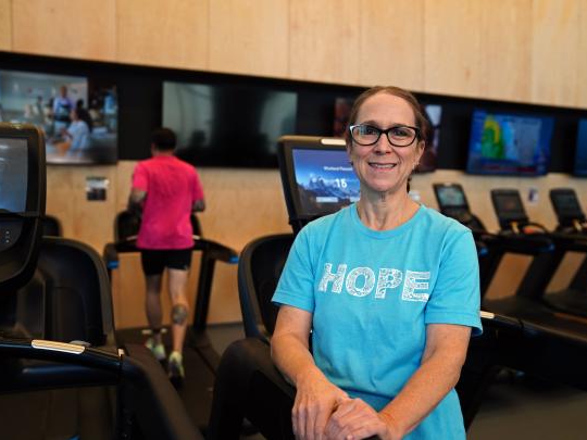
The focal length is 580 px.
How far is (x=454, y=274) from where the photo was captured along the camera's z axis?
1.36 metres

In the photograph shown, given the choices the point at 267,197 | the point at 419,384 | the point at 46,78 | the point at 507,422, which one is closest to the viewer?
the point at 419,384

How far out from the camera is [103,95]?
15.6ft

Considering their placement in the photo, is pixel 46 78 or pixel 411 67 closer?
pixel 46 78

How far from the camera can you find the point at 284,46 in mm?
5226

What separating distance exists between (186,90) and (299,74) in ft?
3.41

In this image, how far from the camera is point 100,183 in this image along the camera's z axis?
4857 mm

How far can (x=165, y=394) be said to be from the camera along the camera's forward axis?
138 cm

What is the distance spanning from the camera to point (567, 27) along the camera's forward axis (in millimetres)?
6659

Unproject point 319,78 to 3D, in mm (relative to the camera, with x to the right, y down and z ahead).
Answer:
(237, -1310, 5398)

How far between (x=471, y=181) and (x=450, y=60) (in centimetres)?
138

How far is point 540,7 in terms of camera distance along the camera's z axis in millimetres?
6450

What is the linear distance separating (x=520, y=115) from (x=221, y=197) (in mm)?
3634

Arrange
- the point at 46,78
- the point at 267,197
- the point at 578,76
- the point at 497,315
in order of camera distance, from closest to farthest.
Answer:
the point at 497,315, the point at 46,78, the point at 267,197, the point at 578,76

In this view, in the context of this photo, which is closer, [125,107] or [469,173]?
[125,107]

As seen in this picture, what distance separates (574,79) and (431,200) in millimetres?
2349

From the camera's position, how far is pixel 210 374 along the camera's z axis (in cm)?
387

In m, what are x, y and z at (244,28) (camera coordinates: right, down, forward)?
(-0.43, -1.67, 5.08)

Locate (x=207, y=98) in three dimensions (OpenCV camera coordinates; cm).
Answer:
(-76, -107, 513)

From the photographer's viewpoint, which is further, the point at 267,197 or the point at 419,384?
the point at 267,197

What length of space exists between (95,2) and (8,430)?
3.46 meters

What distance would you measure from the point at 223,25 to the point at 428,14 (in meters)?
2.18

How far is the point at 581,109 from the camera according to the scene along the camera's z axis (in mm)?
7061
